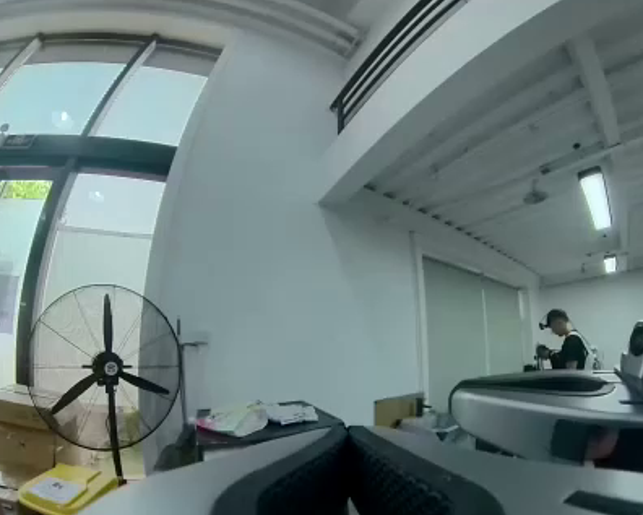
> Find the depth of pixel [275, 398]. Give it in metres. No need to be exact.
1.41 m
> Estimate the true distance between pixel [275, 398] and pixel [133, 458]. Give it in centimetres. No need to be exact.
107 cm
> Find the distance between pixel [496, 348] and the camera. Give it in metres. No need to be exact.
3.22 m
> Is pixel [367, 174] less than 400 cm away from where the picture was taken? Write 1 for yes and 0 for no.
1
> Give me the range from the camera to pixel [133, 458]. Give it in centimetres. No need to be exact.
104 cm
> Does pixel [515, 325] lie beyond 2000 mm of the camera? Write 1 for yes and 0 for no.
1
